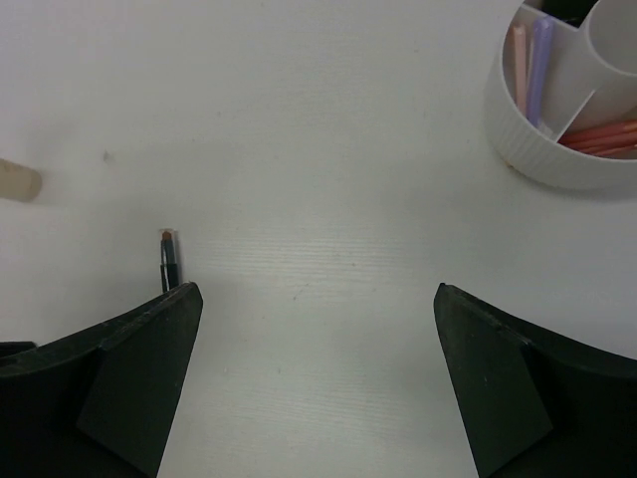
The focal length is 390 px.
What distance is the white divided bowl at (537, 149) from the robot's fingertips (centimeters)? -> 21.0 cm.
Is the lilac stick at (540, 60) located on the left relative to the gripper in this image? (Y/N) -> N.
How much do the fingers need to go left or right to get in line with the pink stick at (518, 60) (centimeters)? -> Right: 14.3 cm.
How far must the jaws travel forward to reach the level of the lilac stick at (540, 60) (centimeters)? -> 18.8 cm.
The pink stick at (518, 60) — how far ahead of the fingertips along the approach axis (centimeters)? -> 19.5 cm.
